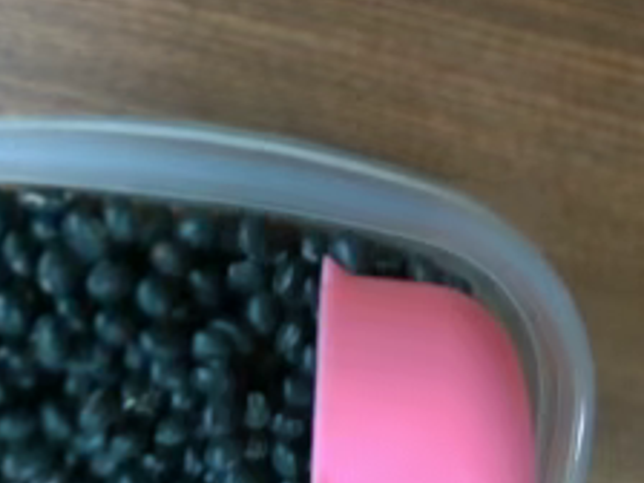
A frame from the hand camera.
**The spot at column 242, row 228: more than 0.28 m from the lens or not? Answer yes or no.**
No

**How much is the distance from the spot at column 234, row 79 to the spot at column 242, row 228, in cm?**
5.7 cm

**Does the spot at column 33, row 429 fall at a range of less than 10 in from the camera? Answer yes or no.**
Yes

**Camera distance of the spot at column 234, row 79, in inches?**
9.7 in

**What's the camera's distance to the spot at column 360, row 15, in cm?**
24.5 cm

